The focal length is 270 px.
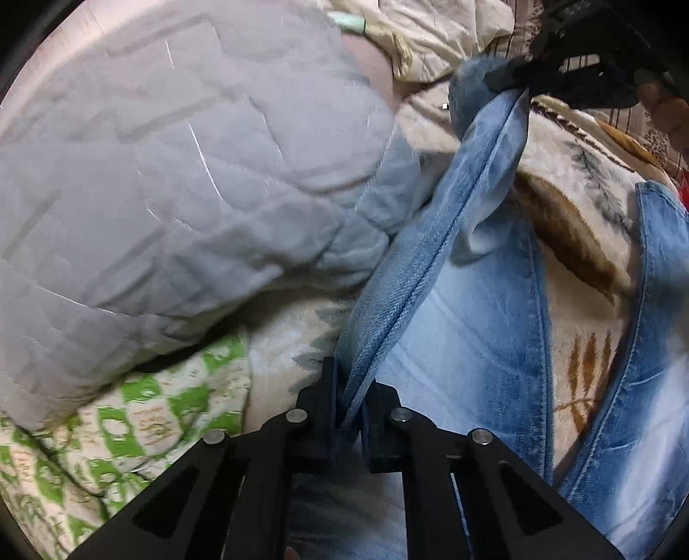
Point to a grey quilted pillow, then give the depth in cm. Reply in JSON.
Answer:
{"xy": [172, 194], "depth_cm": 10.6}

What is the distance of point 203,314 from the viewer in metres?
0.145

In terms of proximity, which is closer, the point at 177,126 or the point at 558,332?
the point at 177,126

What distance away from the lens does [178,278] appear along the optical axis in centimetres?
11.8

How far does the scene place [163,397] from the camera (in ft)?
0.493

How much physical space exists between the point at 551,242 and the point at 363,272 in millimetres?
161

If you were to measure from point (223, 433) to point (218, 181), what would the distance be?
0.375ft

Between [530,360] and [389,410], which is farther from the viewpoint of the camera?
[530,360]

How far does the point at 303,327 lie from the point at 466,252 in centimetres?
12.9

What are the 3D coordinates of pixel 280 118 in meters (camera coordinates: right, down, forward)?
(-0.036, -0.102, 0.123)

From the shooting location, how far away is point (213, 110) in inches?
4.33

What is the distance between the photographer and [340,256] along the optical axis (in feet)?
0.506

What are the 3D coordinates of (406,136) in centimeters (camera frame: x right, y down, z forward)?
(8.0, -20.3, 28.3)

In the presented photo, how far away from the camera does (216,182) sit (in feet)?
0.374

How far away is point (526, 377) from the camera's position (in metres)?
0.125

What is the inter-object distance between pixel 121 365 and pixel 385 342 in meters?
0.170

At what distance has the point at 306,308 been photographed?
0.655 ft

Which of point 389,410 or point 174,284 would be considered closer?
point 389,410

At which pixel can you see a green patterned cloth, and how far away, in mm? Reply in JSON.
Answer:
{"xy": [150, 409], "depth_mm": 144}

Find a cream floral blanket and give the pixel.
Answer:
(572, 241)
